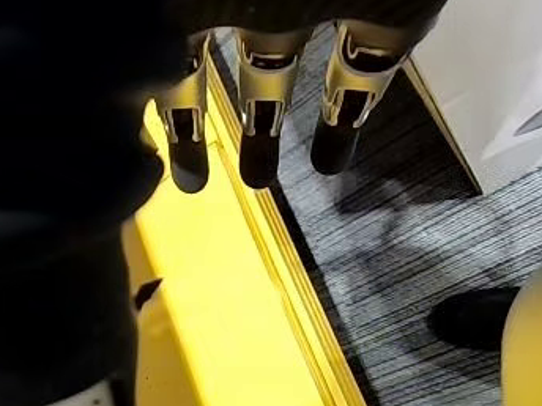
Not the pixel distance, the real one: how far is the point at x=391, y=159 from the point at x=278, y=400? 33.5 centimetres
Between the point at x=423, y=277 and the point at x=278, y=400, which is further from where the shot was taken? The point at x=423, y=277
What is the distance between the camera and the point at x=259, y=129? 15.7 centimetres
